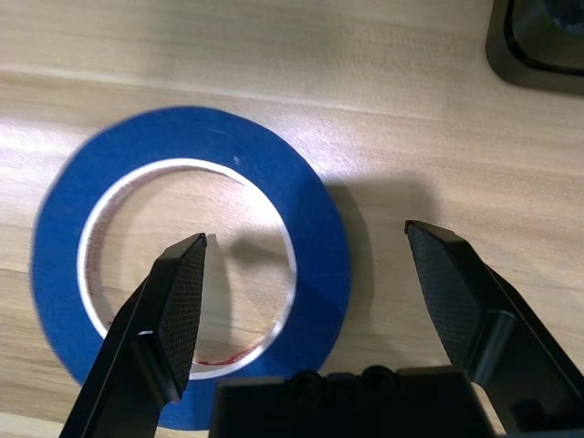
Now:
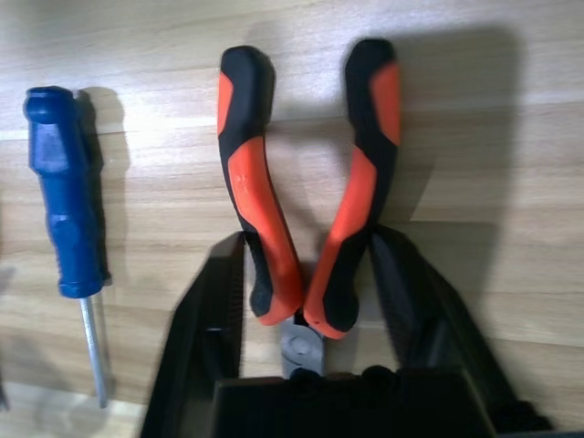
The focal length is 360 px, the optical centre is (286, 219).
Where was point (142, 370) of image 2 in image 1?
out of view
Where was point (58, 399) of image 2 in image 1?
out of view
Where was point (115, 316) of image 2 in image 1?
out of view
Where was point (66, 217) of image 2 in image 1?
out of view
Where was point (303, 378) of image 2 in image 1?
on the gripper
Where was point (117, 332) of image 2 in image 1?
out of view
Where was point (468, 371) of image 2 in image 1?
on the gripper
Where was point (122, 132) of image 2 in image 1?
out of view
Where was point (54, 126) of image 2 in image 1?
out of view
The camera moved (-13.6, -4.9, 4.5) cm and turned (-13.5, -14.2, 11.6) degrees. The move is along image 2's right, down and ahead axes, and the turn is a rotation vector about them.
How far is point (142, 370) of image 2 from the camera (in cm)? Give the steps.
Match in image 1: out of view, so can't triangulate
Depth by eye ~ 17.6 cm
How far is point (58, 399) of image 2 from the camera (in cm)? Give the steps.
Match in image 1: out of view, so can't triangulate
Depth by eye ~ 19.8 cm
